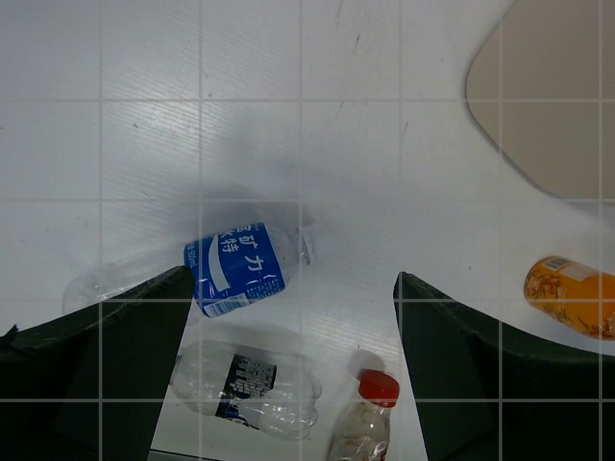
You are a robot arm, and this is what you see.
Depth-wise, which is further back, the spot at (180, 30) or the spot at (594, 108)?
the spot at (594, 108)

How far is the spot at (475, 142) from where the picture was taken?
~13.9 inches

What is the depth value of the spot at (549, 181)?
~14.4 inches

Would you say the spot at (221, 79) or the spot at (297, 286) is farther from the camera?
the spot at (297, 286)

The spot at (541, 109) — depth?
~13.7 inches

